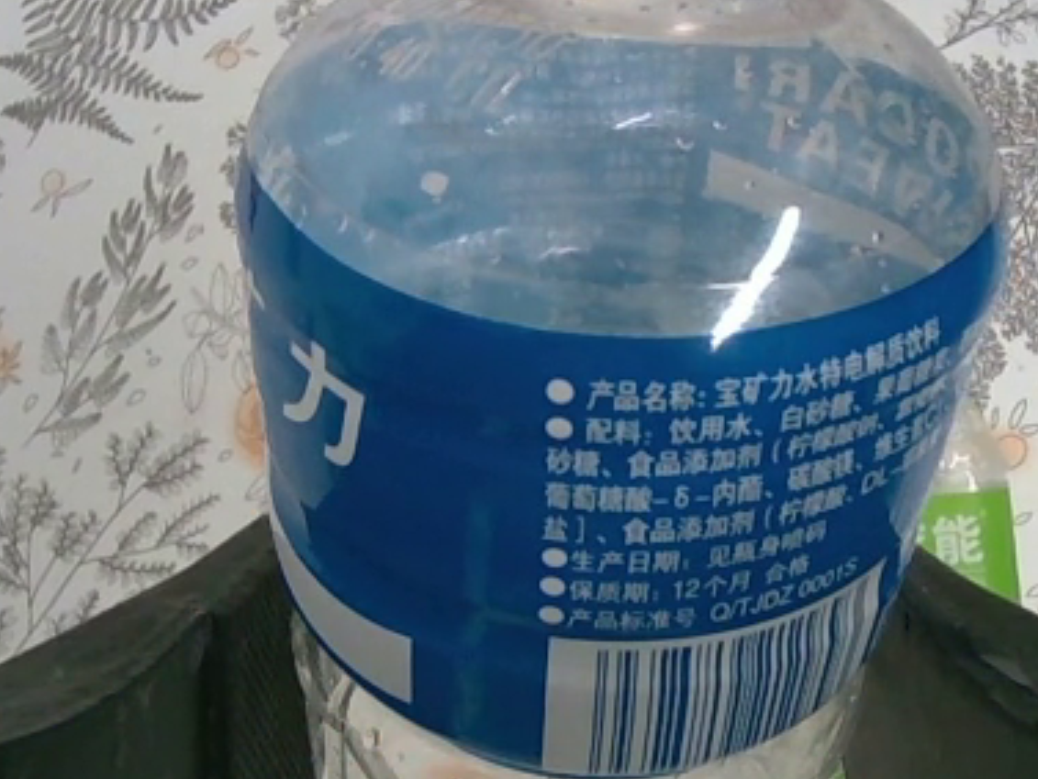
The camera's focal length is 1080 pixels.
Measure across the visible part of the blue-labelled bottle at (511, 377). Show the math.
Physical size: about 5.3 cm
Edges: (260, 377), (962, 377)
Size in the image = 962 - 260 = 702 px
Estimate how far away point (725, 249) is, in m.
0.07
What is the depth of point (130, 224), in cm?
36.4
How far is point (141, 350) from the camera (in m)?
0.36
